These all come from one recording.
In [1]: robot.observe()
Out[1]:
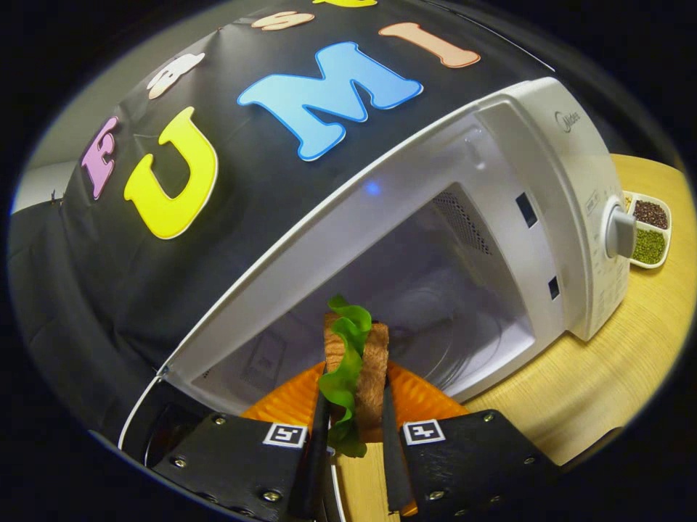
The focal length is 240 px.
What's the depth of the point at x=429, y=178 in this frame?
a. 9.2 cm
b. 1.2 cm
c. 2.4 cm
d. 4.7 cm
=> a. 9.2 cm
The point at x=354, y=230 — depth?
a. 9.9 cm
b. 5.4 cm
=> a. 9.9 cm
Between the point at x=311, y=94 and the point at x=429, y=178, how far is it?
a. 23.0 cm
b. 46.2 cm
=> b. 46.2 cm
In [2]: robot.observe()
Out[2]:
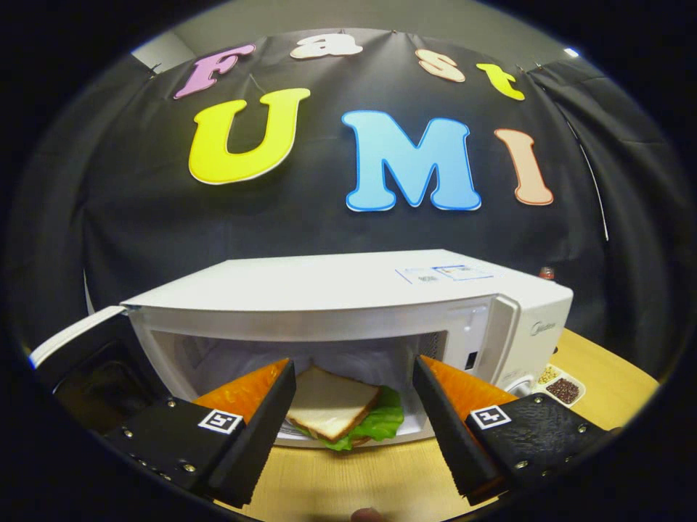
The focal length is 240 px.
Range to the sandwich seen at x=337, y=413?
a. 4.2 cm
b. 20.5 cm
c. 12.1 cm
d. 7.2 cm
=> b. 20.5 cm
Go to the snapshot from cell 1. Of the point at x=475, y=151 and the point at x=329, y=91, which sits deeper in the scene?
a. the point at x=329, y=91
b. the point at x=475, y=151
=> a. the point at x=329, y=91
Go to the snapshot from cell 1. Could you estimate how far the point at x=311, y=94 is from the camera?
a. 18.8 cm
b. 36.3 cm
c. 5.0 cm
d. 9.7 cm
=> b. 36.3 cm
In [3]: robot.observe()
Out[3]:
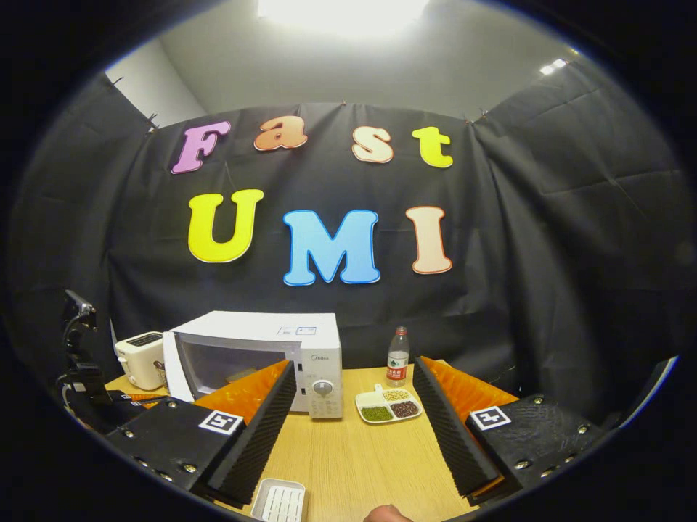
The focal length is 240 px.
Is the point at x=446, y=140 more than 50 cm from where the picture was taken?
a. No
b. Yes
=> b. Yes
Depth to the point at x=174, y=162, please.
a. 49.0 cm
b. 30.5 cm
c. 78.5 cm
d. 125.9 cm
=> c. 78.5 cm
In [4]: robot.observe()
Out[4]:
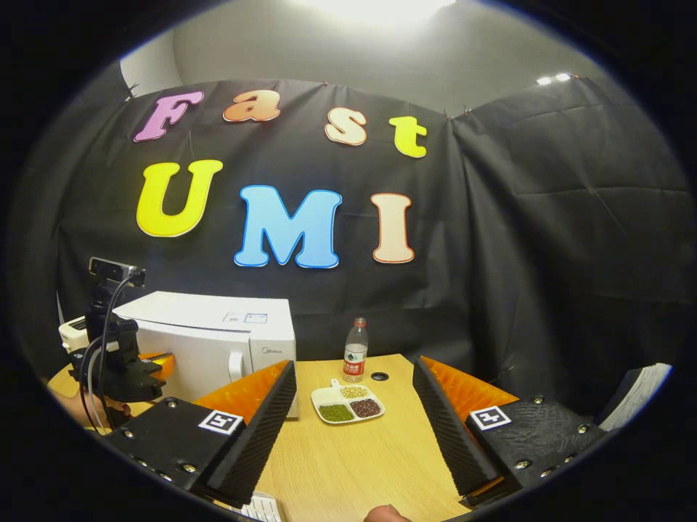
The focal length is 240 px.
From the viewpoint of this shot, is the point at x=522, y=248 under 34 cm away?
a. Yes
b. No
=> b. No
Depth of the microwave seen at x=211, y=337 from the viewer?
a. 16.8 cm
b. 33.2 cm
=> b. 33.2 cm
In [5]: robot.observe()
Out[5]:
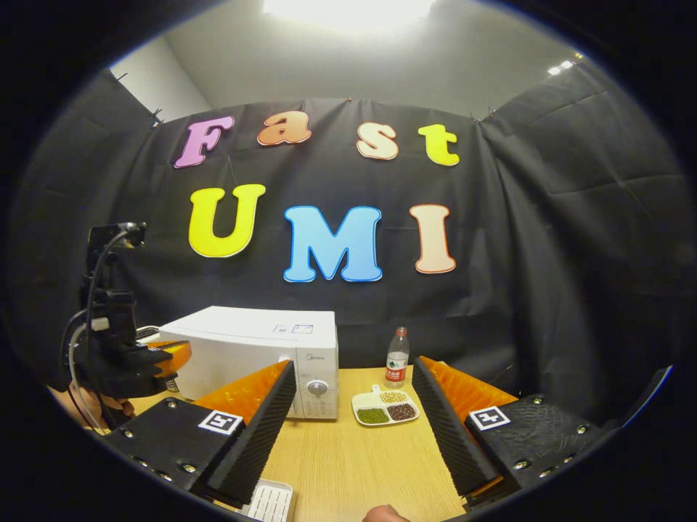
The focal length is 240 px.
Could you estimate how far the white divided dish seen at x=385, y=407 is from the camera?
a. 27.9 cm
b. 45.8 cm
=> b. 45.8 cm
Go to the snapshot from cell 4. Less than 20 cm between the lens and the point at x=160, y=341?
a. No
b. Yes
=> a. No
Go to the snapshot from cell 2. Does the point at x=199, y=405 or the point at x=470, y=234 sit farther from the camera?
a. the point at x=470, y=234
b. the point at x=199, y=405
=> a. the point at x=470, y=234
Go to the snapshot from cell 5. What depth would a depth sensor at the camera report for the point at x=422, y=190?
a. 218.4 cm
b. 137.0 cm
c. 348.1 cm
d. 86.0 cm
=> d. 86.0 cm
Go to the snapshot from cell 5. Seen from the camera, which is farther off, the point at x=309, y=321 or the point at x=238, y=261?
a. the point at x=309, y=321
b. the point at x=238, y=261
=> b. the point at x=238, y=261
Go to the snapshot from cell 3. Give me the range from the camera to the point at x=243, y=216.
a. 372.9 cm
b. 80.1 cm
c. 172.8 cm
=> b. 80.1 cm
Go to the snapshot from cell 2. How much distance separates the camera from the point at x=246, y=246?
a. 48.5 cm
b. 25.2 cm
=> a. 48.5 cm
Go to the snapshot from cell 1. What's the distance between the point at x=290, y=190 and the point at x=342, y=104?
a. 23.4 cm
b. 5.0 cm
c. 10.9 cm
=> a. 23.4 cm
